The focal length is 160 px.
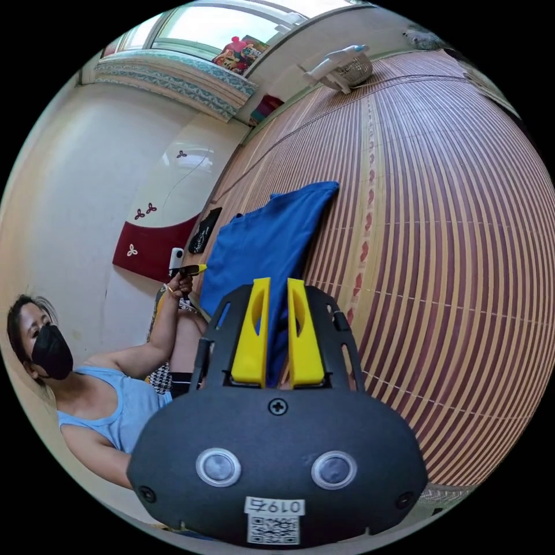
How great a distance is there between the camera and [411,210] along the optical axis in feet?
0.544

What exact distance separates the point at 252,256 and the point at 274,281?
164 mm

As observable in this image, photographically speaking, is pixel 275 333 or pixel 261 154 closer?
pixel 275 333

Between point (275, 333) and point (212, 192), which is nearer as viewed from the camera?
point (275, 333)

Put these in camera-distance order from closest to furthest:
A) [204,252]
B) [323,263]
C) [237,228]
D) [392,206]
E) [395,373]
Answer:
1. [395,373]
2. [392,206]
3. [323,263]
4. [237,228]
5. [204,252]

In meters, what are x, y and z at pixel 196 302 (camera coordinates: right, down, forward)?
(-0.491, 0.124, 0.910)

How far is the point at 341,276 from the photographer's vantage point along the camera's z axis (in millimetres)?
243

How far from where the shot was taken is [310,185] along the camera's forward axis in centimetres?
32.6

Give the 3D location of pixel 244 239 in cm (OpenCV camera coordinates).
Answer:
(-11.5, -14.8, 55.4)

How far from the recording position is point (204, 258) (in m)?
1.062

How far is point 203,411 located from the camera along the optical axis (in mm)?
40

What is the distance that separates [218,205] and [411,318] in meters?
1.619

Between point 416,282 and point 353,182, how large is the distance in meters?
0.227

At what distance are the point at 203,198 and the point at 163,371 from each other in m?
1.765

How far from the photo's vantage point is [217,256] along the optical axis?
2.388 feet

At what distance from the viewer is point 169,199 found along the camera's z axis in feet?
4.574

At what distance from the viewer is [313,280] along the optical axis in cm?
28.9

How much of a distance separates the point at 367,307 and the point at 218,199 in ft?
5.617

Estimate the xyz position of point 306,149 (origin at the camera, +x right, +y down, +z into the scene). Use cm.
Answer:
(10.1, -45.4, 44.3)

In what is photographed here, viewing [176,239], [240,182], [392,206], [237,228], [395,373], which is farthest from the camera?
[176,239]

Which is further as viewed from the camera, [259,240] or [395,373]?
[259,240]

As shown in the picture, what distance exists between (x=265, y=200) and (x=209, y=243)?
2.276 ft

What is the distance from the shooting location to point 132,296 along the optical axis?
52.49 inches
